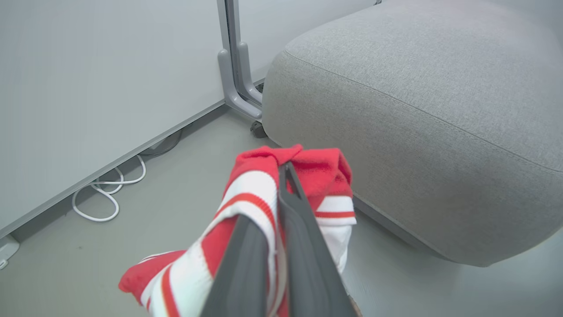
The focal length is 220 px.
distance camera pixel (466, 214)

310 mm.

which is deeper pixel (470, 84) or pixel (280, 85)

Pixel (280, 85) is further.

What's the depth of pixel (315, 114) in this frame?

Somewhere near 413 mm.

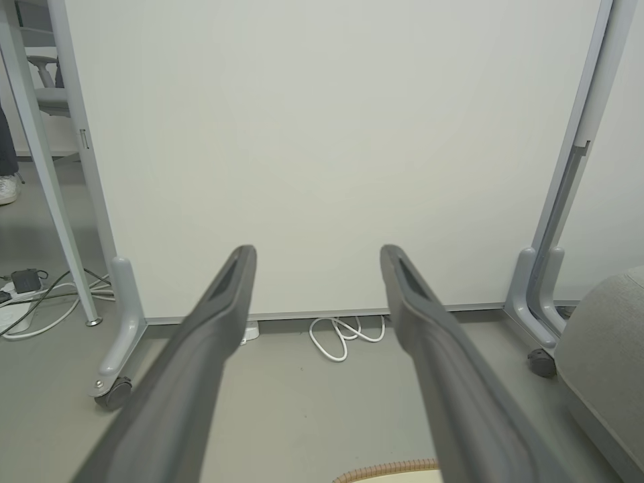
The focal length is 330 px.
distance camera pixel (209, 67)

573 mm.

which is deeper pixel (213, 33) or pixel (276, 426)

Pixel (276, 426) is further.

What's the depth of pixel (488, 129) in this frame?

Somewhere near 656 mm.

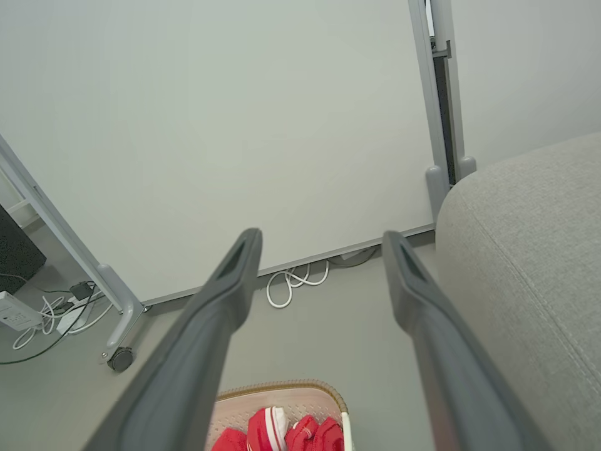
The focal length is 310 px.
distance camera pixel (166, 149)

737 mm.

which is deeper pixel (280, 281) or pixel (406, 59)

Pixel (280, 281) is further.

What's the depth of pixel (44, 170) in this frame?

Somewhere near 783 mm.

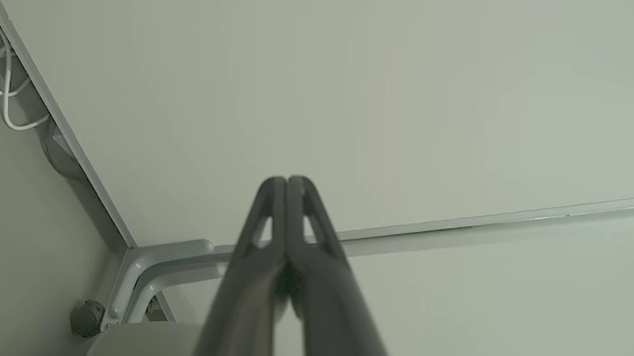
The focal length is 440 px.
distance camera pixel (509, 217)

888 mm.

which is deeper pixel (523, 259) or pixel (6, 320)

Pixel (523, 259) is further.

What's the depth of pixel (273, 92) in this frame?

Somewhere near 712 mm.

